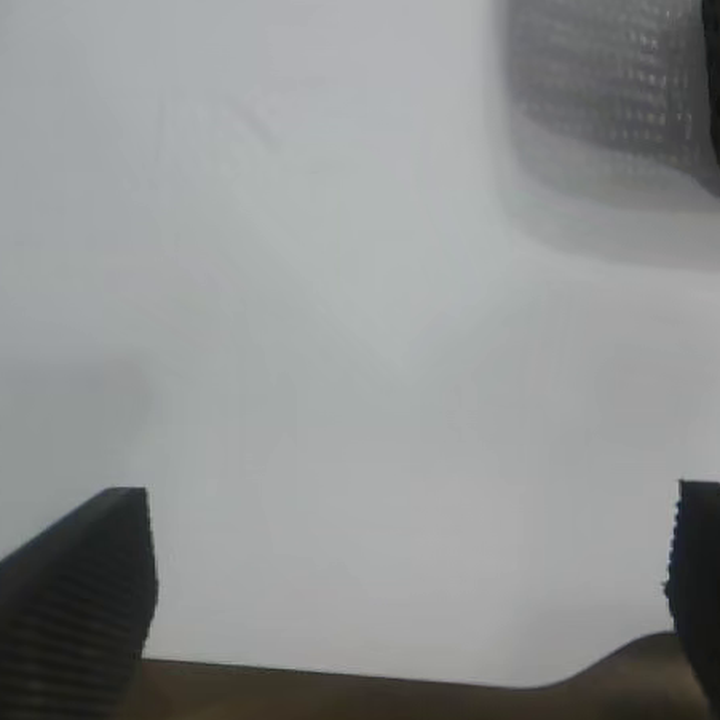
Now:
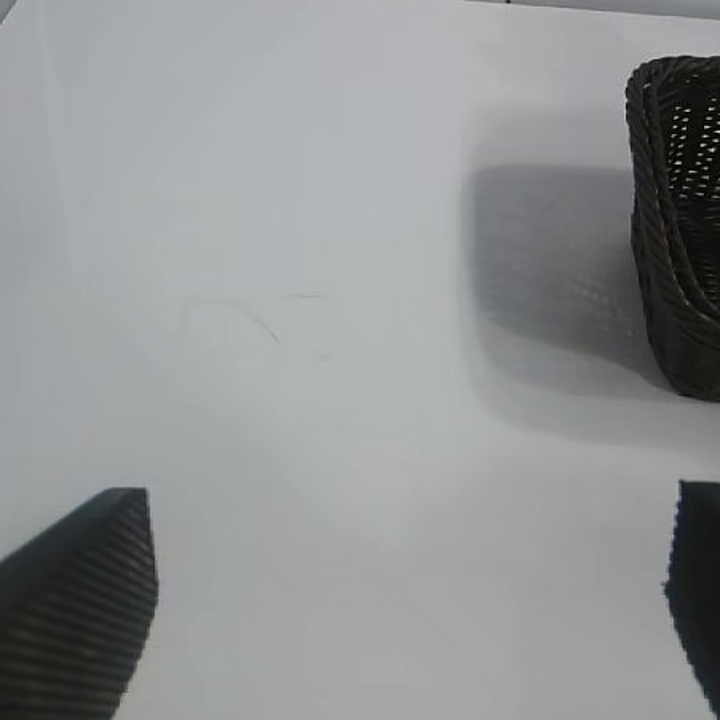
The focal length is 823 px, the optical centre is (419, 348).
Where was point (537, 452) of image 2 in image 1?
[571, 276]
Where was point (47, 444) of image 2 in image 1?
[17, 267]
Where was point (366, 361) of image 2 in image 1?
[377, 165]
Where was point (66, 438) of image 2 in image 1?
[38, 260]
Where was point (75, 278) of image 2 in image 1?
[29, 58]
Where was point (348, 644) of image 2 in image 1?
[361, 491]
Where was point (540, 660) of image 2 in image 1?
[564, 507]
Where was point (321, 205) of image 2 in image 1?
out of view
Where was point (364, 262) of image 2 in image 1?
[374, 35]
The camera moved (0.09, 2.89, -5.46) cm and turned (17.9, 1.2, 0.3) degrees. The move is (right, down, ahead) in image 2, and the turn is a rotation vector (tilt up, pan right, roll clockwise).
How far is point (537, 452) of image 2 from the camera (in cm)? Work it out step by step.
Same point in image 1: (571, 276)
Lens distortion: small
With the camera's turn undone = (571, 276) rotated by (-17.9, -1.2, -0.3) degrees = (557, 536)
Disparity in y = 536 - 452 = 84 px
Pixels from centre = 536 - 348 = 188 px
Depth = (focal length * move down - pixels from centre * move ahead) / disparity = (823 * 2.89 - 188 * (-5.46)) / 84 = (2378.47 - (-1026.48)) / 84 = 3404.95 / 84 = 40.5 cm
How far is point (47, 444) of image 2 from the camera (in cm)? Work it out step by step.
Same point in image 1: (17, 267)
Lens distortion: small
With the camera's turn undone = (17, 267) rotated by (-17.9, -1.2, -0.3) degrees = (-12, 530)
Disparity in y = 530 - 444 = 86 px
Pixels from centre = 530 - 348 = 182 px
Depth = (focal length * move down - pixels from centre * move ahead) / disparity = (823 * 2.89 - 182 * (-5.46)) / 86 = (2378.47 - (-993.72)) / 86 = 3372.19 / 86 = 39.2 cm
